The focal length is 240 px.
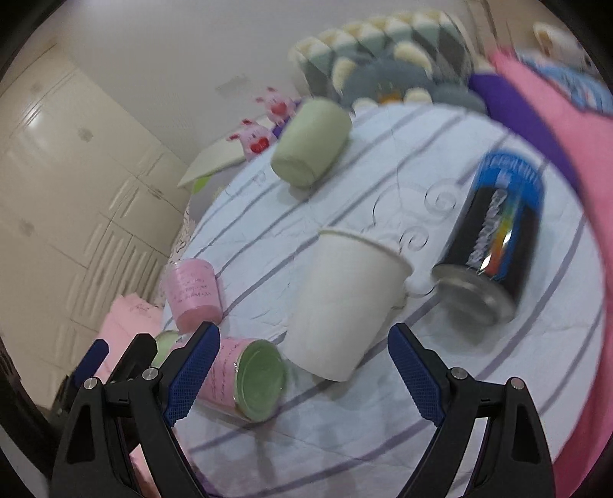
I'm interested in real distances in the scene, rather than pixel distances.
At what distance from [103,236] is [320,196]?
176.9 centimetres

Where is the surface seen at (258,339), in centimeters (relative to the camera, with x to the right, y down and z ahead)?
(-3.2, 5.7, 16.7)

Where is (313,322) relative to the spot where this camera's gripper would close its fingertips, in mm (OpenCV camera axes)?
(6, -1, 8)

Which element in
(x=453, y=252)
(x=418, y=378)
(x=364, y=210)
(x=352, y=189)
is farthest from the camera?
(x=352, y=189)

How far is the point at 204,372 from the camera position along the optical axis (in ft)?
0.302

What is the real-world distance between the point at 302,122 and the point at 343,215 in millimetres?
126

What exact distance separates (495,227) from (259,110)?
1.452 meters

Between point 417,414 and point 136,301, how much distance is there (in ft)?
4.201

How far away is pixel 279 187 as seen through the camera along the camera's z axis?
31.4 centimetres

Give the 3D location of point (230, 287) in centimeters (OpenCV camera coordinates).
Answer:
(-8.4, 2.9, 26.8)

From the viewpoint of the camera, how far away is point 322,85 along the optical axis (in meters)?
0.740

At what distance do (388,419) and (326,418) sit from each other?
4.7cm

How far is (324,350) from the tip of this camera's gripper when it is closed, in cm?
2.0

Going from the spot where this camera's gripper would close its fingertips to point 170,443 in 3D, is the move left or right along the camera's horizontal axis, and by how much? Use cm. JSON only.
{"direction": "left", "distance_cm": 3.6}

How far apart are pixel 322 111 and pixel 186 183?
4.745 ft

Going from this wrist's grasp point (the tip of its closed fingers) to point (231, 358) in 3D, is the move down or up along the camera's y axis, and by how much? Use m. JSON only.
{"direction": "down", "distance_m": 0.029}

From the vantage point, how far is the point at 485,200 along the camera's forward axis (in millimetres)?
104

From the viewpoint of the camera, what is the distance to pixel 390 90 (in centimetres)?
56.2

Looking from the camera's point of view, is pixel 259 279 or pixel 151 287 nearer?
pixel 259 279

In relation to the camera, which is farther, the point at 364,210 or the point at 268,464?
the point at 364,210

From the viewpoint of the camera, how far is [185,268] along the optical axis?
247 mm

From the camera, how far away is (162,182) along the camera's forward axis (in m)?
1.632

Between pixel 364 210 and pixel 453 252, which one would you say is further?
pixel 364 210

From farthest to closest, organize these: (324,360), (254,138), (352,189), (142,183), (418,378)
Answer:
(142,183)
(254,138)
(352,189)
(324,360)
(418,378)

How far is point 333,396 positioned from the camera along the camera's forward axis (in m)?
0.156

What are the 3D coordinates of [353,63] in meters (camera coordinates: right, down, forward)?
(0.173, -0.674, 0.573)

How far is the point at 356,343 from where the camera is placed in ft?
0.450
